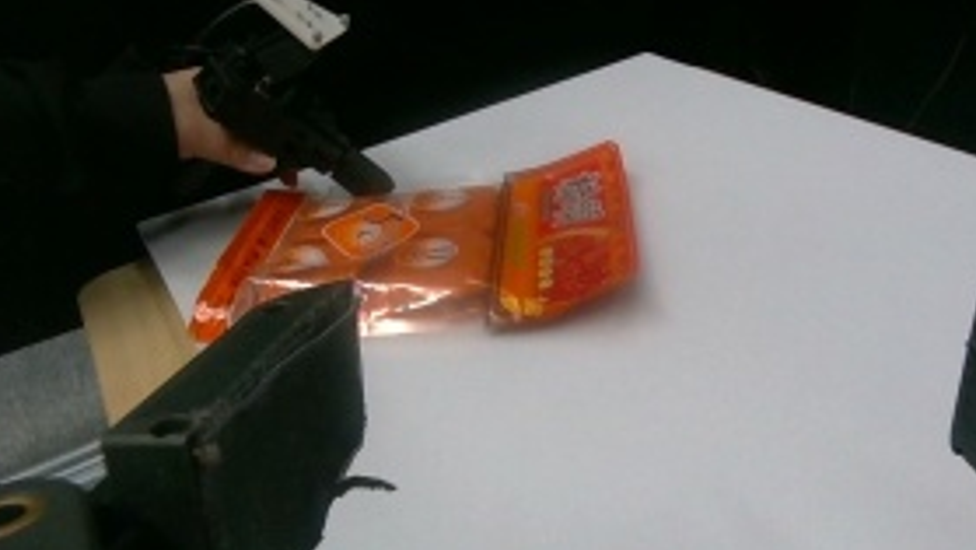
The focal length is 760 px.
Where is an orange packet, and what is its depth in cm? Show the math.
Pixel: (564, 222)
Edge pixels: (499, 243), (630, 224)
Apparent span = sqrt((630 - 499)^2 + (243 - 224)^2) = 132 px
Physical span ≈ 8.2 cm
Depth = focal length * physical span / apparent span = 760 * 8.2 / 132 = 47.2 cm
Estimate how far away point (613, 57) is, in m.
1.588
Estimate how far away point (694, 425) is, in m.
0.352
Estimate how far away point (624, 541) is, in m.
0.303
